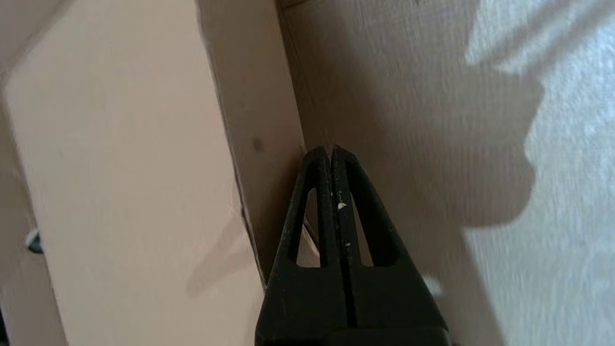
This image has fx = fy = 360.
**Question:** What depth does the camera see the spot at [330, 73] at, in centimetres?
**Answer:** 18.7 cm.

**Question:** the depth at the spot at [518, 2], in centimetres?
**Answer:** 13.7 cm.

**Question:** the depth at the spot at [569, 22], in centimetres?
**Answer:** 13.2 cm.

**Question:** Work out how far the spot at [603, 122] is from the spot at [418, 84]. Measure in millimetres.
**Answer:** 73 mm.

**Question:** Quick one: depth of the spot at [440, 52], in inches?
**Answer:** 6.2 in.

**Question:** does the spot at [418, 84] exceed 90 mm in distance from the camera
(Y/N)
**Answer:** Y.

